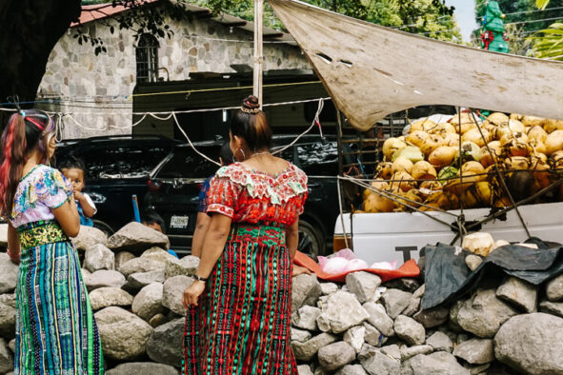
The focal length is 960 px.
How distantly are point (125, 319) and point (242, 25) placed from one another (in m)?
19.6

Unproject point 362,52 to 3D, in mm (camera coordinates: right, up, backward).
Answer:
(472, 791, -5742)

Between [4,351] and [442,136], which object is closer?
[4,351]

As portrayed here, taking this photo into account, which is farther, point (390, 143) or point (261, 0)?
point (390, 143)

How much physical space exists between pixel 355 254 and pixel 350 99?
1.20 meters

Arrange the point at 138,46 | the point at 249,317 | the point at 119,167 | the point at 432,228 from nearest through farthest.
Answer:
the point at 249,317 → the point at 432,228 → the point at 119,167 → the point at 138,46

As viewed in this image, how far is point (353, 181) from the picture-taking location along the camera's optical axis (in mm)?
6611

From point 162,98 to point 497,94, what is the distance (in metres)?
11.9

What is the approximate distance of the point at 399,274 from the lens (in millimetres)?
5386

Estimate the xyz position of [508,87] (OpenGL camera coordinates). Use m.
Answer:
(1.26, 0.56, -5.53)

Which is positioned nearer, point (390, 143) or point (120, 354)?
point (120, 354)

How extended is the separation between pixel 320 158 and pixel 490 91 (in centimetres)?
564

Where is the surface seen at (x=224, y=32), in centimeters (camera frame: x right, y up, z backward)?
(-146, 393, -2457)

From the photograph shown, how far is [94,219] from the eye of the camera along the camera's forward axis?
10690mm

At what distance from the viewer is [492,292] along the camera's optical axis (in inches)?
201

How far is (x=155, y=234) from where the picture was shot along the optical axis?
5.79 m

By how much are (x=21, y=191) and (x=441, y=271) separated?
2.27m

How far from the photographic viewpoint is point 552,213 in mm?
6722

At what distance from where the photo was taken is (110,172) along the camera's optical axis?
11070mm

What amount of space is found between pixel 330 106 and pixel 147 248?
1077cm

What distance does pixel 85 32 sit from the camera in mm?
21698

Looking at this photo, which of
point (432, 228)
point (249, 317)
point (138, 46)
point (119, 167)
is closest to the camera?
point (249, 317)

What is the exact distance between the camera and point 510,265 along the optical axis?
5.10 m
